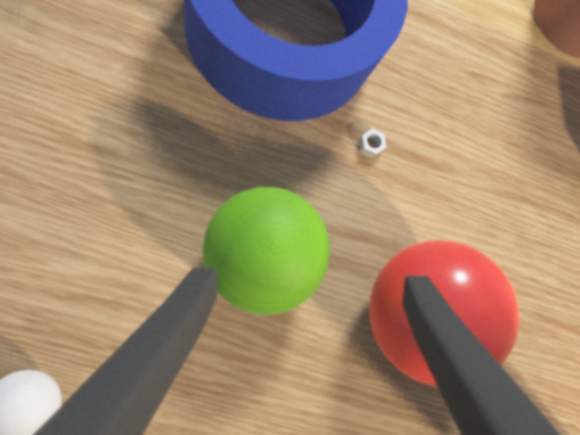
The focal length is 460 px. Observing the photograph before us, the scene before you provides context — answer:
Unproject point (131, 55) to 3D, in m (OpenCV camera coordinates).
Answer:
(-0.083, -0.085, 0.240)

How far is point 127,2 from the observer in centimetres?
24.5

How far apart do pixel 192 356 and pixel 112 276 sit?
5.3 centimetres

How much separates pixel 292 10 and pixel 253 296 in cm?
17.3

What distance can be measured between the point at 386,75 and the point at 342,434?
0.199 m

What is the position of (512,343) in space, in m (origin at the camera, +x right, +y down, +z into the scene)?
(0.093, 0.053, 0.188)

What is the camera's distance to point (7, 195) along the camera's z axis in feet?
0.708

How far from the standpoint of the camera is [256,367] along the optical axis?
8.78 inches

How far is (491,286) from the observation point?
0.184m

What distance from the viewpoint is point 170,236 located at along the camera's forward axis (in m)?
0.227

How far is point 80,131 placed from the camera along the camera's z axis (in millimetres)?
228

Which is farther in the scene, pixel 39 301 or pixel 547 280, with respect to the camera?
pixel 547 280

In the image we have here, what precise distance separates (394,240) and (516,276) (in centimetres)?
7.8

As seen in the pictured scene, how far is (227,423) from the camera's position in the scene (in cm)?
21.6

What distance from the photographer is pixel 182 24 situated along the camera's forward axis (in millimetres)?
249

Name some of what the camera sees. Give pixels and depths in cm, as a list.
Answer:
- ball (460, 287): 18.2 cm
- nut (378, 140): 25.5 cm
- bulb (1, 419): 17.5 cm
